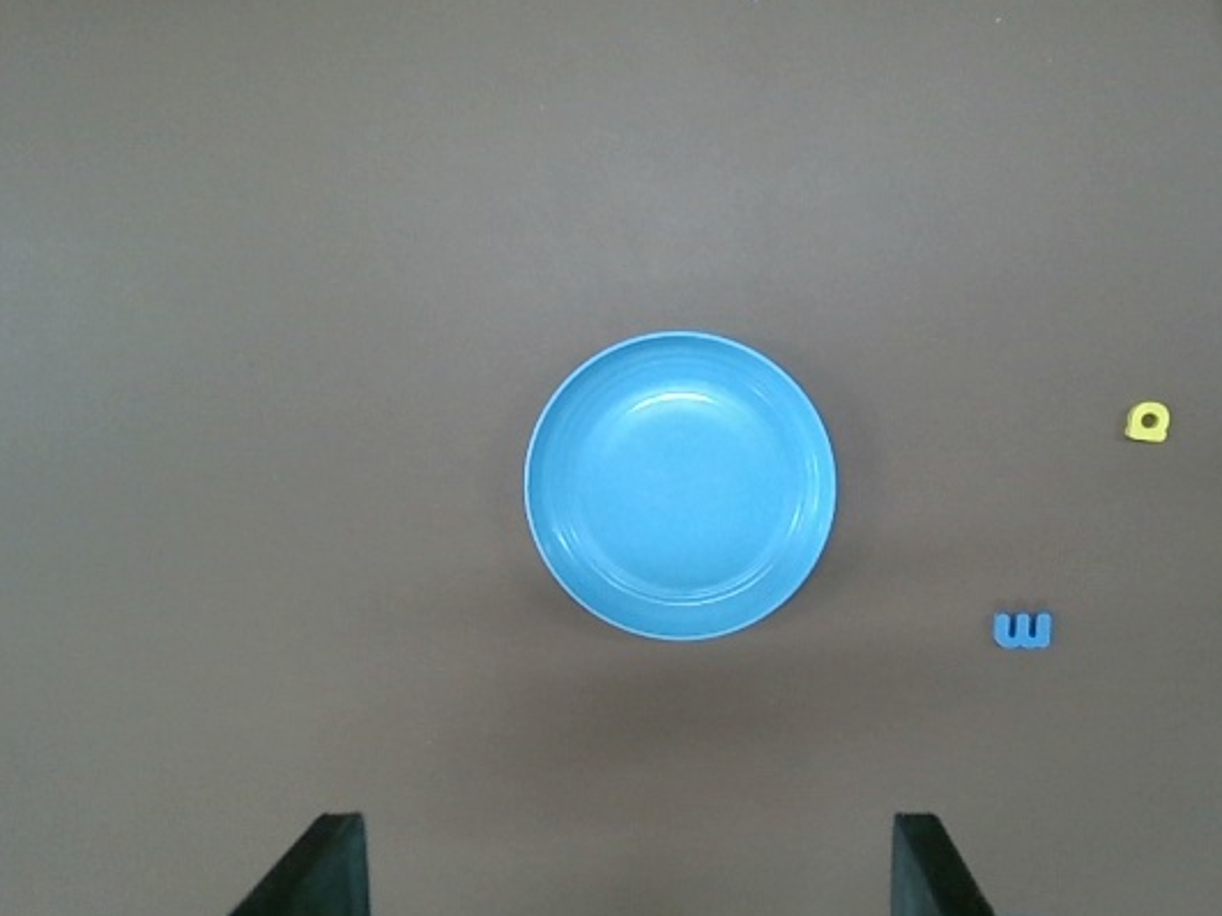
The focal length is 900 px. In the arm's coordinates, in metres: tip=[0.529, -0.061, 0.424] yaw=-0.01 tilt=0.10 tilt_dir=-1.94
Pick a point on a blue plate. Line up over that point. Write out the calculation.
Blue plate: pixel (677, 452)
Where the gripper would land: (694, 475)
Gap right in the image: about -0.010 m
Gap up in the image: about 0.015 m
Image right, in the arm's axes = (cos(yaw), sin(yaw)) = (cos(-0.01), sin(-0.01)) = (1.000, -0.010)
Image up, in the arm's axes = (-sin(yaw), cos(yaw)) = (0.010, 1.000)
Move = gap right * image right + gap up * image up = -0.010 * (1.000, -0.010) + 0.015 * (0.010, 1.000) = (-0.010, 0.015) m
Goal = tip + move = (0.529, -0.061) + (-0.010, 0.015) = (0.519, -0.046) m
Length of the move = sqrt((-0.010)^2 + 0.015^2) = 0.018 m
Already lined up (within 0.02 m)? 0.018 < 0.02, so yes
